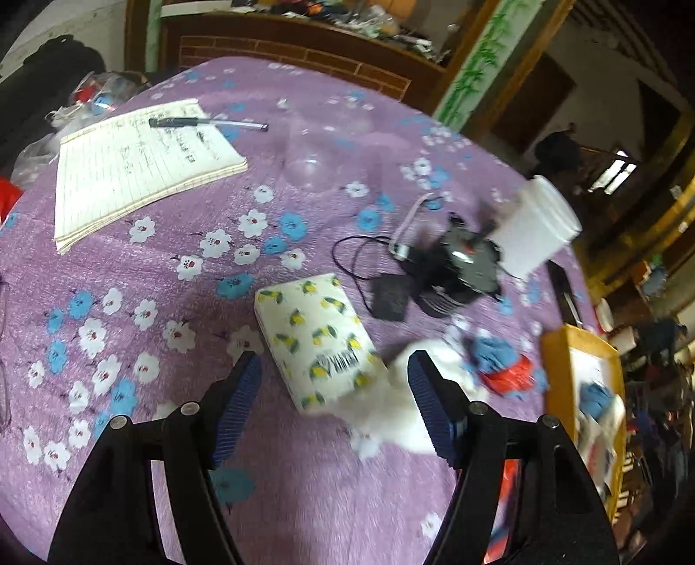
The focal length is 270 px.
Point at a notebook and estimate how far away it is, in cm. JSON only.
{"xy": [319, 344], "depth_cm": 14.1}
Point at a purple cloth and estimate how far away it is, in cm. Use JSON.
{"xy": [317, 505], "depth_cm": 11.7}
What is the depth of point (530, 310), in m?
0.264
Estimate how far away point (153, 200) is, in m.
0.177
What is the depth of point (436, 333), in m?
0.201
